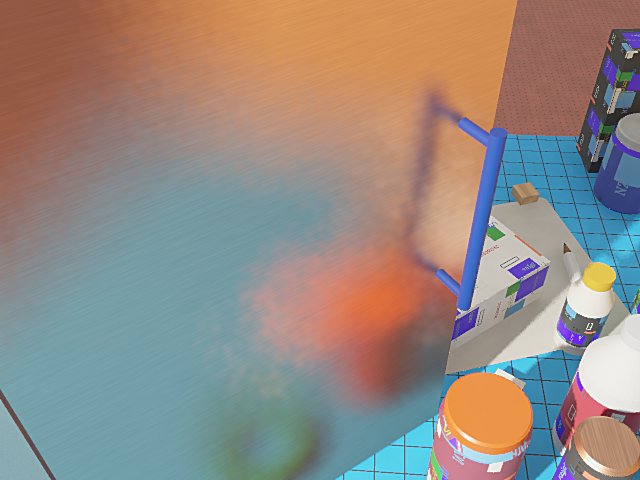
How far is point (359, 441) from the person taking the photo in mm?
636

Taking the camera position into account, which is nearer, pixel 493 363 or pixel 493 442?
pixel 493 442

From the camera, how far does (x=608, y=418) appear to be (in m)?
0.552

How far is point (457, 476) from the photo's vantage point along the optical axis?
1.872ft

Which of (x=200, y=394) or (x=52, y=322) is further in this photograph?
(x=200, y=394)

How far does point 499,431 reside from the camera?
53.6cm

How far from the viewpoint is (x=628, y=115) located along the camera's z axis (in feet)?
2.918

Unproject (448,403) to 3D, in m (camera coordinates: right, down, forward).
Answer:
(0.105, 0.134, 0.555)

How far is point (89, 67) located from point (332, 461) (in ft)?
1.516

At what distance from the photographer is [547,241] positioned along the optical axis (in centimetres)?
88.8

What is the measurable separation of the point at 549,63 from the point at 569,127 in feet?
1.328

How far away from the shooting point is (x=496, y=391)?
0.562 meters

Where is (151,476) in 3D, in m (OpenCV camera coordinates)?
(-0.118, 0.165, 0.473)

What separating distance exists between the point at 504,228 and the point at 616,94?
0.852 ft

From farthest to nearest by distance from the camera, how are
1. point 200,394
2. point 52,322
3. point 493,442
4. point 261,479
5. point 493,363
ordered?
point 493,363
point 261,479
point 493,442
point 200,394
point 52,322

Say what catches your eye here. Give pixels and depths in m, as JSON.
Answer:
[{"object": "jar", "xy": [481, 430], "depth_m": 0.537}, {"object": "bottle", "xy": [585, 309], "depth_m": 0.707}]

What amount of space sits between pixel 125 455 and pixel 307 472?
21.8cm

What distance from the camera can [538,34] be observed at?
263.6 centimetres
